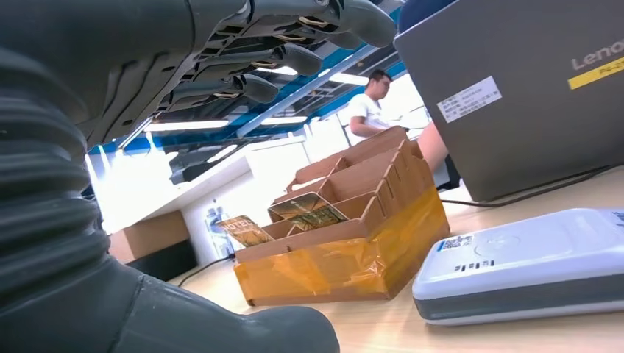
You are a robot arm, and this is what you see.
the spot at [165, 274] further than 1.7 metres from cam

no

